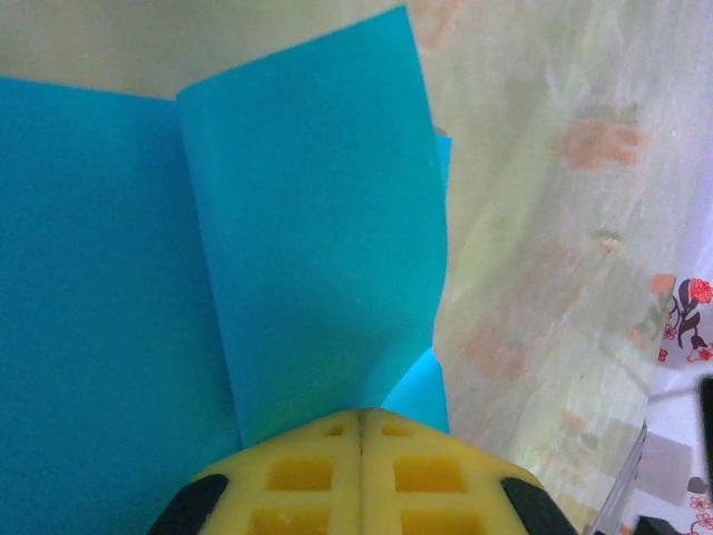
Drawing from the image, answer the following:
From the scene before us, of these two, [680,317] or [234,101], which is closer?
[234,101]

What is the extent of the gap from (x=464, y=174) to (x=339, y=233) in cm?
5.1

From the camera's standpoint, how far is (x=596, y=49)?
0.536ft

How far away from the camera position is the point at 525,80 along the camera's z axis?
12.6 centimetres

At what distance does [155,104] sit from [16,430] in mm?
41

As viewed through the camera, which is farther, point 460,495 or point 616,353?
point 616,353

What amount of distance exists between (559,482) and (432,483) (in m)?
0.241

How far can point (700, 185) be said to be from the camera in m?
0.496

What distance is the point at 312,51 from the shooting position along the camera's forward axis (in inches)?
2.50

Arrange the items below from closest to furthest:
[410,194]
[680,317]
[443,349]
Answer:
1. [410,194]
2. [443,349]
3. [680,317]

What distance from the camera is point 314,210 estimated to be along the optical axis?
6.9 cm

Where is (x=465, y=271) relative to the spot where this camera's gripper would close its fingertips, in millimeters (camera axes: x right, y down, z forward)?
(29, -29, 27)

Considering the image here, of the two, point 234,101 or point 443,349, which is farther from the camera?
point 443,349

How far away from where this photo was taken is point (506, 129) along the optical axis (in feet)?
0.406

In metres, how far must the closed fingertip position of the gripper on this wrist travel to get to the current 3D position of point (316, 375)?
0.021

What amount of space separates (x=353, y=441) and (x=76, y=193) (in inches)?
2.19

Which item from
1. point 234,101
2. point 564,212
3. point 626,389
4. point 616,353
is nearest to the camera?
point 234,101

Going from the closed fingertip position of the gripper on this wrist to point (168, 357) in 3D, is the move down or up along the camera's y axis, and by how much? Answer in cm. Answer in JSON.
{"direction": "up", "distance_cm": 1.7}

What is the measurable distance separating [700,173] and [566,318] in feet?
1.326

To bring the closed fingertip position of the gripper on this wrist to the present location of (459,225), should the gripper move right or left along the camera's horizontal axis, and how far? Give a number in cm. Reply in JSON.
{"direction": "right", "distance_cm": 2.6}

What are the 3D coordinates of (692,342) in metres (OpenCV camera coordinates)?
(0.416, 0.093, 0.536)

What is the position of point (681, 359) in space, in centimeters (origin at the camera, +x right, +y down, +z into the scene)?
(41.0, 11.6, 54.7)

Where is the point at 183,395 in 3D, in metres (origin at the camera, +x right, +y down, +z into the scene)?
(-0.025, 0.019, 0.063)

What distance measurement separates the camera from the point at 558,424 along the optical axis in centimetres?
23.3

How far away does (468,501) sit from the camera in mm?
59

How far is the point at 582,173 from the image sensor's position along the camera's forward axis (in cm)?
17.9

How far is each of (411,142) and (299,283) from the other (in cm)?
3.3
